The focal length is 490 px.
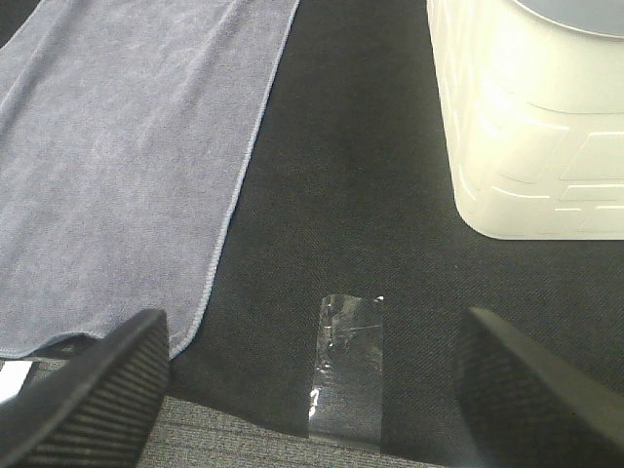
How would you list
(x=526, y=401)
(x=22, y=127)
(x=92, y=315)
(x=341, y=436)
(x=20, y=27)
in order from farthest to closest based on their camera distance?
1. (x=20, y=27)
2. (x=22, y=127)
3. (x=92, y=315)
4. (x=341, y=436)
5. (x=526, y=401)

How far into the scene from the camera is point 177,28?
0.522 m

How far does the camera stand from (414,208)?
15.04 inches

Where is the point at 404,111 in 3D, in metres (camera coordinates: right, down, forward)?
(0.082, -0.095, 0.438)

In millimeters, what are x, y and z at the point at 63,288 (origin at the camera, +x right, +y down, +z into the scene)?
(-183, 52, 363)

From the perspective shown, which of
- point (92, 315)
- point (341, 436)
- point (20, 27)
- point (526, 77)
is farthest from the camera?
point (20, 27)

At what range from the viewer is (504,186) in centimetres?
30.8

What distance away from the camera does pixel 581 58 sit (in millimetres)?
214

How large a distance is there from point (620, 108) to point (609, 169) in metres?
0.053

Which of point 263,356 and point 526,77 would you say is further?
point 263,356

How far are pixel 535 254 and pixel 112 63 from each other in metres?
0.431

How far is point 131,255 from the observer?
1.226 ft

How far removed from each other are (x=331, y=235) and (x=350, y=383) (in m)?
0.111

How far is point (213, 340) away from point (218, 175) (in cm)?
14.2

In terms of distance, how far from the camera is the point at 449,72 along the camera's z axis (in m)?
0.390

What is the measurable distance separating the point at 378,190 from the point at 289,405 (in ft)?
0.581

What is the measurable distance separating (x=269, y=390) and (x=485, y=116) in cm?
21.4

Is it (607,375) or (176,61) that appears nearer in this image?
(607,375)

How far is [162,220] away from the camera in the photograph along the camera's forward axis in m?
0.390

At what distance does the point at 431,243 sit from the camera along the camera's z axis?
0.364m

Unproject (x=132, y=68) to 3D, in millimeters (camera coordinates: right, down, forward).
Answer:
(-180, -149, 492)

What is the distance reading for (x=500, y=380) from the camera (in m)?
0.098
